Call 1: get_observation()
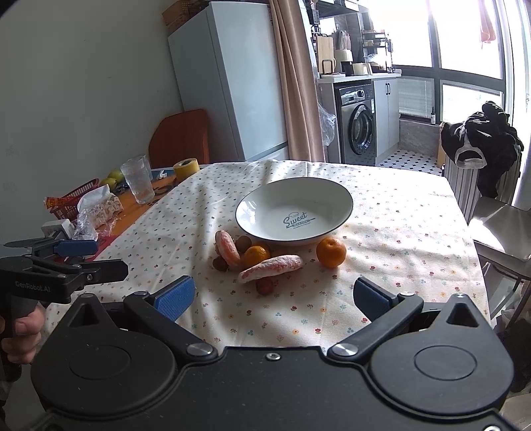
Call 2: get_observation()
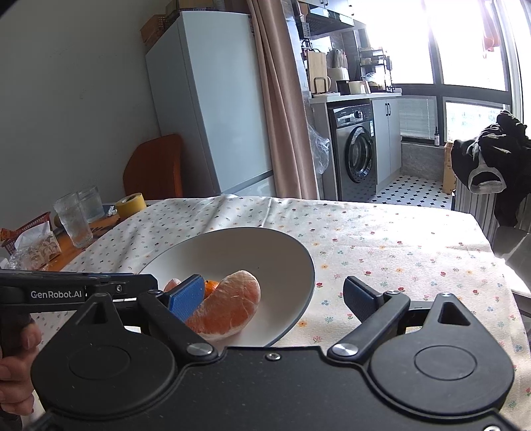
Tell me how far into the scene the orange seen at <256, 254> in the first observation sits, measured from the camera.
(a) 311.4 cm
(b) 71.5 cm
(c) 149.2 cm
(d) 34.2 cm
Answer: d
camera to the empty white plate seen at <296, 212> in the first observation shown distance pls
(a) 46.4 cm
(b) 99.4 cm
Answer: a
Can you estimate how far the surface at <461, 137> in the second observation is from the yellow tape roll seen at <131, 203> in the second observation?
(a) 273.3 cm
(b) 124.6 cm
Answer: a
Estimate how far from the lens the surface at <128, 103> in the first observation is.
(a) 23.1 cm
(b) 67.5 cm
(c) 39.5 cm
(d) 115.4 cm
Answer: d
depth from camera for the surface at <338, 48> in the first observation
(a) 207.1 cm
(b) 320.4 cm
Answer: a
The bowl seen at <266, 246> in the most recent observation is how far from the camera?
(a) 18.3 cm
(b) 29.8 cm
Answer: b
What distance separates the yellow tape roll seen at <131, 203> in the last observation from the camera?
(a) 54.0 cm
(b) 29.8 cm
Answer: a
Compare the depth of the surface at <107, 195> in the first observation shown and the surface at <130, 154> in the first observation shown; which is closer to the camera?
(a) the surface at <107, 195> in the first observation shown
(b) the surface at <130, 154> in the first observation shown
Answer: a
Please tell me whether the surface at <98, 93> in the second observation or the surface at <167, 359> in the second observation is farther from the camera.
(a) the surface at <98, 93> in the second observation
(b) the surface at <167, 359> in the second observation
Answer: a
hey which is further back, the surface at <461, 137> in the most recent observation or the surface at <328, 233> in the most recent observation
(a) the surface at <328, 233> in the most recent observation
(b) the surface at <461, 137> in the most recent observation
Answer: b
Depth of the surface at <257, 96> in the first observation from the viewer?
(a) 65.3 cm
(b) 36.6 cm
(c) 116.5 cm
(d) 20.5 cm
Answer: c
